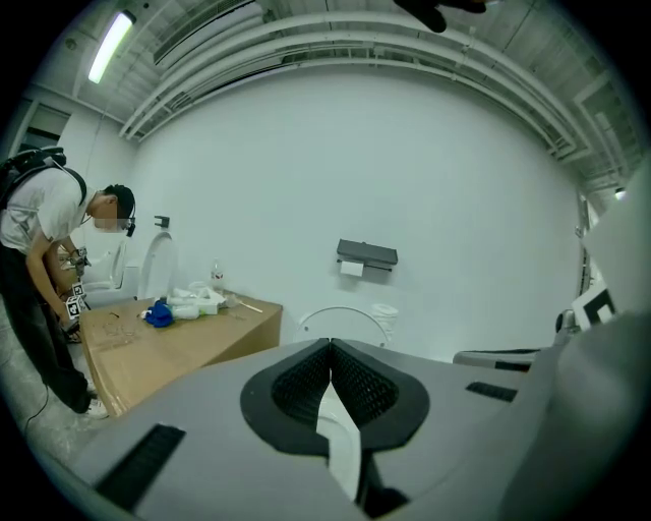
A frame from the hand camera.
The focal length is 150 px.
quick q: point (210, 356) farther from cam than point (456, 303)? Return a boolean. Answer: False
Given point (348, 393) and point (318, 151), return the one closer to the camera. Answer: Point (348, 393).
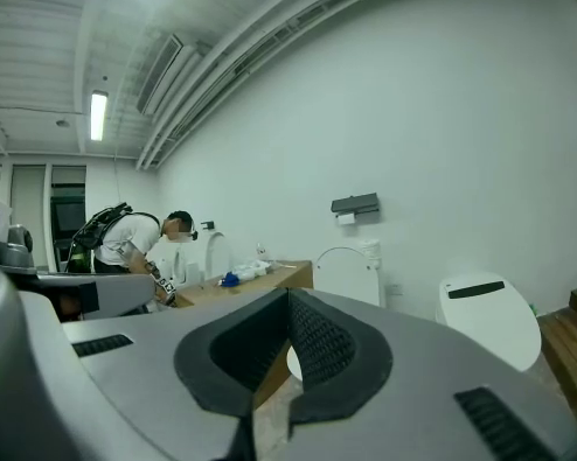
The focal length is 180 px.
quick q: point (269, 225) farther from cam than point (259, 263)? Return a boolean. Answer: True
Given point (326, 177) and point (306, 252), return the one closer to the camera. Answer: Point (326, 177).
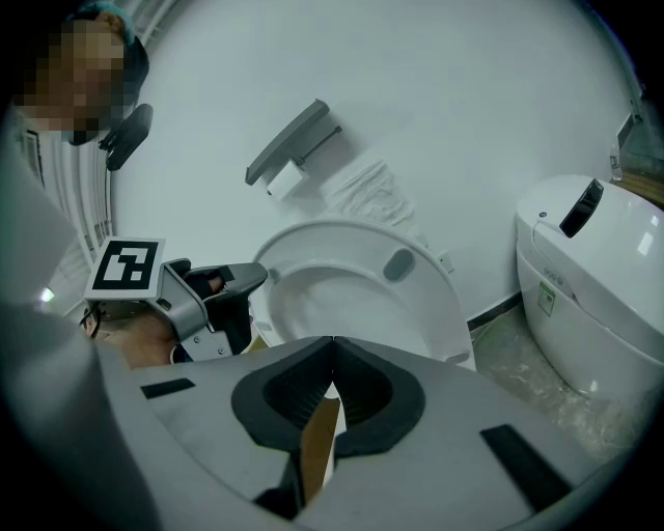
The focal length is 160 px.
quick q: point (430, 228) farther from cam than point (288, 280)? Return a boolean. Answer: True
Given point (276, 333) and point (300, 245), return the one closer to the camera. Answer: Point (300, 245).
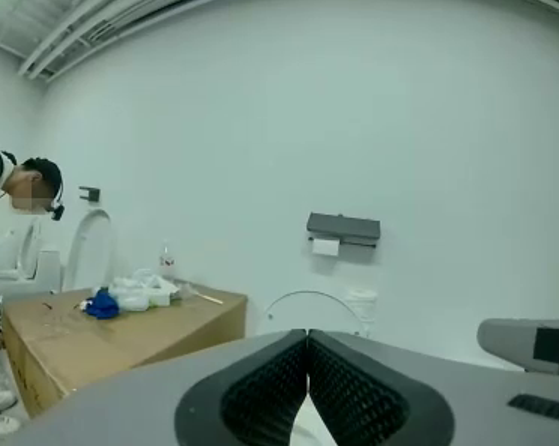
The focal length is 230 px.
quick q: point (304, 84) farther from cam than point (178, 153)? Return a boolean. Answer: False
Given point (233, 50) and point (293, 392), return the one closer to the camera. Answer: Point (293, 392).
